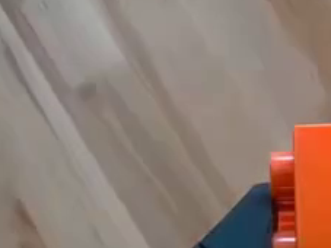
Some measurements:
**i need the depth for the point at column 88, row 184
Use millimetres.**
Looks like 274 millimetres.

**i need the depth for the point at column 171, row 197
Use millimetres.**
Looks like 264 millimetres.

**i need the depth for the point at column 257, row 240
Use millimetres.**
Looks like 76 millimetres.

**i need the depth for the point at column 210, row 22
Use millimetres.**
Looks like 284 millimetres.

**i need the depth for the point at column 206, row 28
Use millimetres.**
Looks like 284 millimetres.

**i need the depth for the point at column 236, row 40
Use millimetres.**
Looks like 279 millimetres.

